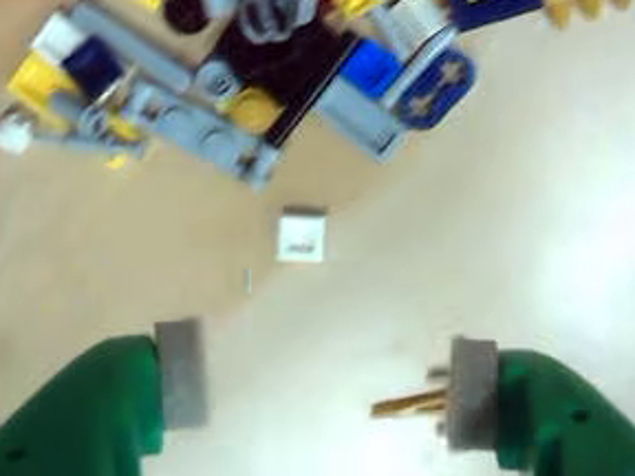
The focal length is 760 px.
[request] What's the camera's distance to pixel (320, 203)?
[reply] The distance between the lens and pixel (320, 203) is 17.5 centimeters.
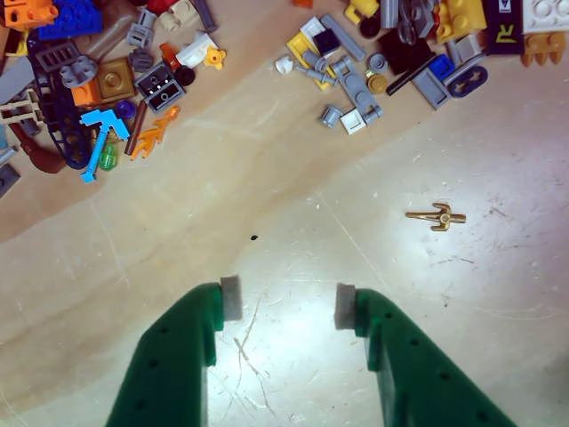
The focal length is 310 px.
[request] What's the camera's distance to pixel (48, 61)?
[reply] The distance between the lens and pixel (48, 61) is 13.3 centimeters.
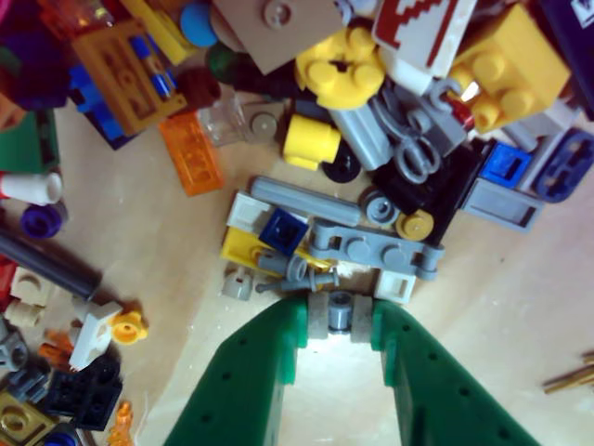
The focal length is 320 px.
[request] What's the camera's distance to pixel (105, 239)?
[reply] The distance between the lens and pixel (105, 239) is 6.7 centimeters.
